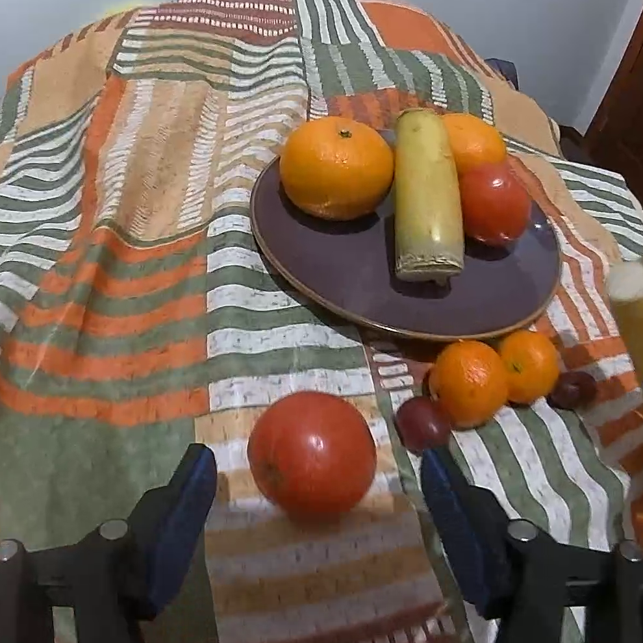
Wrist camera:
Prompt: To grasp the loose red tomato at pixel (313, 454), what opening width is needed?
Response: 0.045 metres.

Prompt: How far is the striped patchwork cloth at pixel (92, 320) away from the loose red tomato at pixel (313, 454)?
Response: 0.134 metres.

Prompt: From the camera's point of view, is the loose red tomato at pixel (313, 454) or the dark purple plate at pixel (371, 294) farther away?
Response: The dark purple plate.

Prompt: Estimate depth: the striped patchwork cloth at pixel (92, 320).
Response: 0.178 metres.

